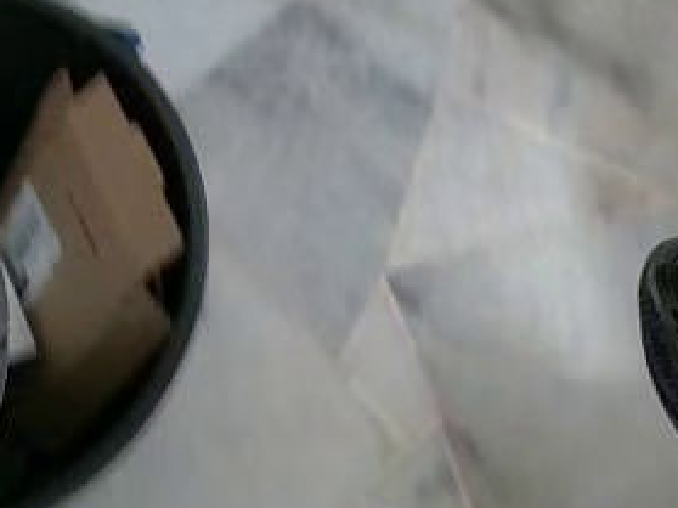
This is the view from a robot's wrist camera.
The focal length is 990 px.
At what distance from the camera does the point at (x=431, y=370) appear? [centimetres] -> approx. 77.5 centimetres
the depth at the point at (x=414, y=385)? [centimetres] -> approx. 76.9 centimetres
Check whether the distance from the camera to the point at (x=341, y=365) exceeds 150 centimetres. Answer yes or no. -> no
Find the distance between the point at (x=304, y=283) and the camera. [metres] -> approx. 0.778 metres
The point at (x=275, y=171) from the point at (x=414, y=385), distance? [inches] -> approx. 7.9 inches
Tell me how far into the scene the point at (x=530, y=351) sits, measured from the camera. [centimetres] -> approx. 79.3 centimetres
